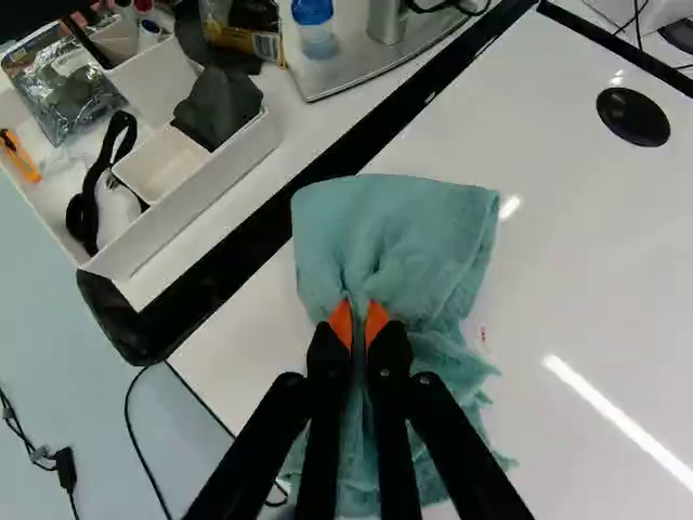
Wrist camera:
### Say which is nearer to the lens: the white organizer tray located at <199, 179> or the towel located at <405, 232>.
the towel

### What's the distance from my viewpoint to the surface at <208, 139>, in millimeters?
about 283 millimeters

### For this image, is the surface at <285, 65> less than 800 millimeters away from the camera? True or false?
true

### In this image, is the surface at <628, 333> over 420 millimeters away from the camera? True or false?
false

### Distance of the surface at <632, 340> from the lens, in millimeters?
about 206 millimeters

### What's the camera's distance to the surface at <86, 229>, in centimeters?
about 27.7 centimeters

